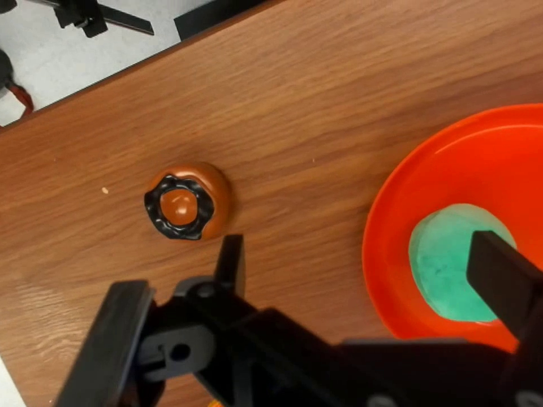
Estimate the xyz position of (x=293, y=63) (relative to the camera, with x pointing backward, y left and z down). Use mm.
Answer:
(-282, -15, -95)

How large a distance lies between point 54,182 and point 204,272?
14.5 cm

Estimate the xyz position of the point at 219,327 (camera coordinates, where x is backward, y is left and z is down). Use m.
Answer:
(-0.103, 0.013, 0.031)

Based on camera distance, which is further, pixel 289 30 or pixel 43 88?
pixel 43 88

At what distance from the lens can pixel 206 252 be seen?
33.3 centimetres

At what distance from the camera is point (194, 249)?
334mm

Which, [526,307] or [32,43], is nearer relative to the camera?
[526,307]

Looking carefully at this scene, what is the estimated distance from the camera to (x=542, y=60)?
249 mm

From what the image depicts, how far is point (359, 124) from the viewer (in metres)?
0.282

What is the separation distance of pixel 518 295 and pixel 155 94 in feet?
0.878

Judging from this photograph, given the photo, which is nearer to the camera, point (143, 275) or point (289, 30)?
point (289, 30)

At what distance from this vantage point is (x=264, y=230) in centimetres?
31.7

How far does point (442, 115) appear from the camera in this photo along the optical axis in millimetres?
269

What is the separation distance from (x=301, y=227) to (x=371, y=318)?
8.9 cm

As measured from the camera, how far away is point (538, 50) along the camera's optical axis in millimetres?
248

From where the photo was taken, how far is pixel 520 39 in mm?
248

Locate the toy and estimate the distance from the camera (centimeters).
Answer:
[439, 265], 23.9 centimeters

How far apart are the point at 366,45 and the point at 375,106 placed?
39 millimetres
